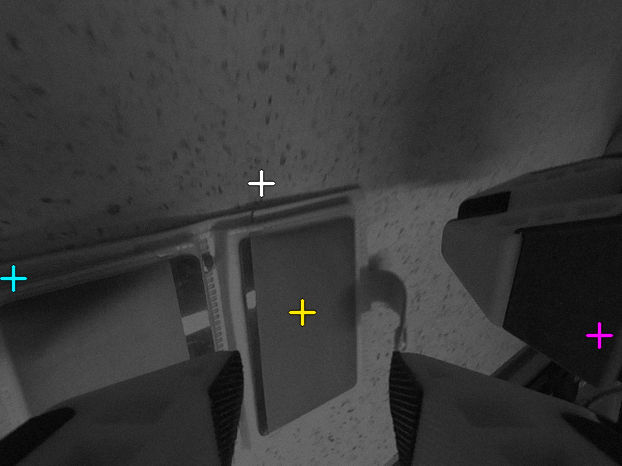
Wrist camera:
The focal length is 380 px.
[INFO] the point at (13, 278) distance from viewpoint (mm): 105
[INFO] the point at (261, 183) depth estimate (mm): 145
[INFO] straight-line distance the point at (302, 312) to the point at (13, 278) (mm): 99
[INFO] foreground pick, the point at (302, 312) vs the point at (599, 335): point at (599, 335)
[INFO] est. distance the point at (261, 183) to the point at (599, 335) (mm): 121
